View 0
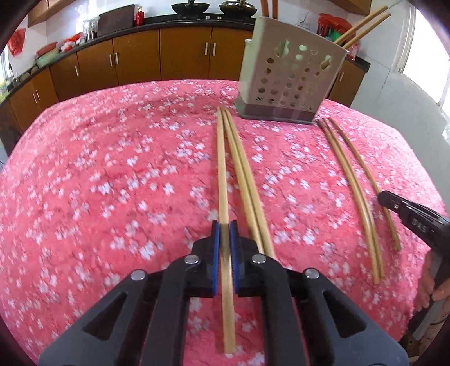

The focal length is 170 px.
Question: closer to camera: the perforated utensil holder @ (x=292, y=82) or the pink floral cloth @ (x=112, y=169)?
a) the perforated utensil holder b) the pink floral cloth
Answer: b)

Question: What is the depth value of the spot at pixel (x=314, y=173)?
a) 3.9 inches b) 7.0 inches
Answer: b)

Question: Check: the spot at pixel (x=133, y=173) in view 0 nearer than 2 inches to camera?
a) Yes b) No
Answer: b)

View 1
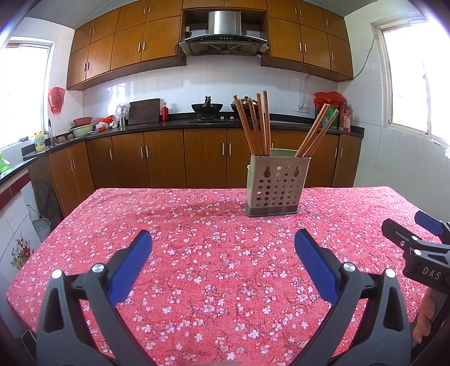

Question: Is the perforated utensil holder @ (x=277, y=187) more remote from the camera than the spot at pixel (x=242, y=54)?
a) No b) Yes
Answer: a)

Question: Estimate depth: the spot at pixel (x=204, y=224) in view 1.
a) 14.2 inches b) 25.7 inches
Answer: a)

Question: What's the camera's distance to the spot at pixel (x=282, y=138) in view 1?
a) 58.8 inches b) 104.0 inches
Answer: a)

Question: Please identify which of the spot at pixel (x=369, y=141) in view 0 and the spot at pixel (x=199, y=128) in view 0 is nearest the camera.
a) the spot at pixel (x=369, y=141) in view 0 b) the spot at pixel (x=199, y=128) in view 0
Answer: b)

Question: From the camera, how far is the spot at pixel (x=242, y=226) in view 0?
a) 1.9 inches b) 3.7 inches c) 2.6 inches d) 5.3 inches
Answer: d)

